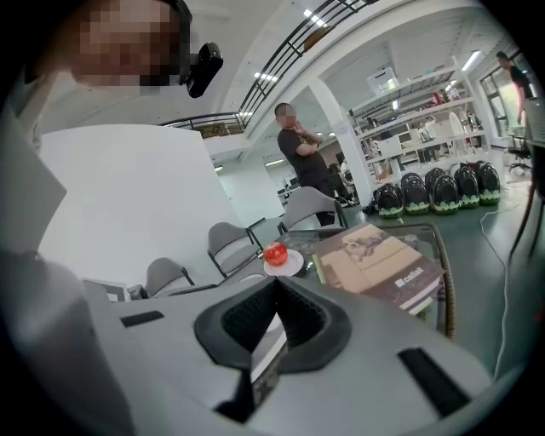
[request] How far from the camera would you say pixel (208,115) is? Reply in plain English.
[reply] The distance from the camera to pixel (208,115) comes out to 2.67 m.
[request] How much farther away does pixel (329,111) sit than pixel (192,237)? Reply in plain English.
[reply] Compared with pixel (192,237), pixel (329,111) is farther from the lens by 0.32 m.
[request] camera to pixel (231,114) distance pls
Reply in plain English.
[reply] Looking through the camera, pixel (231,114) is about 2.99 m away.
